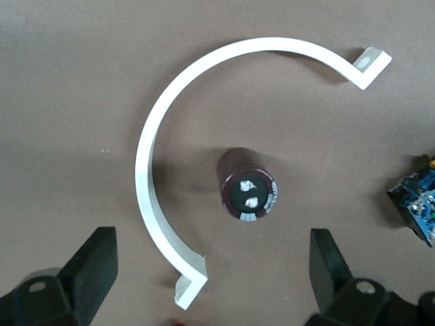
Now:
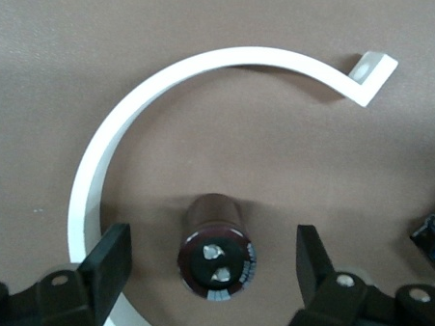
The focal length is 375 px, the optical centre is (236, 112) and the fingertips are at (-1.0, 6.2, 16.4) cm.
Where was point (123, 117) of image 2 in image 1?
[180, 86]
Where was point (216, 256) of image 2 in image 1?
[249, 189]
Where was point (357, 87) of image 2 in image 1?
[359, 74]
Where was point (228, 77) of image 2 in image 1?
[259, 58]
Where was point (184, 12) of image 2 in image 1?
[229, 4]
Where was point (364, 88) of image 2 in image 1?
[365, 75]
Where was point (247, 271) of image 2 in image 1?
[270, 201]
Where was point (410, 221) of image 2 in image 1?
[388, 180]
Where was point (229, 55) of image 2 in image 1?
[263, 43]
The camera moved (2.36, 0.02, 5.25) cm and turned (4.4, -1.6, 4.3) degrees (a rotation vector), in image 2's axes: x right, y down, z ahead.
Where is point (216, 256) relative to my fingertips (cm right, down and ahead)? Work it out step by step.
In image 1: (249, 189)
Lens distortion: small
Without the rotation = (249, 189) rotated by (-4.4, 1.6, -4.3) degrees = (267, 218)
Shift in x = 267 - 216 = 51 px
Pixels from centre = 267 - 236 = 31 px
Depth = (focal length × move right - pixels from centre × move ahead) / shift = (375 × 2.36 - 31 × 5.25) / 51 = (885 - 162.75) / 51 = 722.25 / 51 = 14.2 cm
Right of the camera = (x - centre x) × depth / focal length = (216 - 236) × 14.2 / 375 = -0.8 cm
Down from the camera = (y - centre y) × depth / focal length = (256 - 112) × 14.2 / 375 = 5.5 cm
From the fingertips = (right, down, depth) - fingertips = (-0.8, 5.5, 14.2) - (-1.0, 6.2, 16.4) = (0.2, -0.7, -2.2) cm
Would the fingertips close on that exact spot? yes
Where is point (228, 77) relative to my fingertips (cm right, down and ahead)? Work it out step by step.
In image 1: (259, 58)
Lens distortion: small
Without the rotation = (259, 58) rotated by (-4.4, 1.6, -4.3) degrees = (266, 85)
Shift in x = 266 - 228 = 38 px
Pixels from centre = 266 - 236 = 30 px
Depth = (focal length × move right - pixels from centre × move ahead) / shift = (375 × 2.36 - 30 × 5.25) / 38 = (885 - 157.5) / 38 = 727.5 / 38 = 19.1 cm
Right of the camera = (x - centre x) × depth / focal length = (228 - 236) × 19.1 / 375 = -0.4 cm
Down from the camera = (y - centre y) × depth / focal length = (77 - 112) × 19.1 / 375 = -1.8 cm
From the fingertips = (right, down, depth) - fingertips = (-0.4, -1.8, 19.1) - (-1.0, 6.2, 16.4) = (0.6, -8.0, 2.7) cm
Would the fingertips close on that exact spot? no
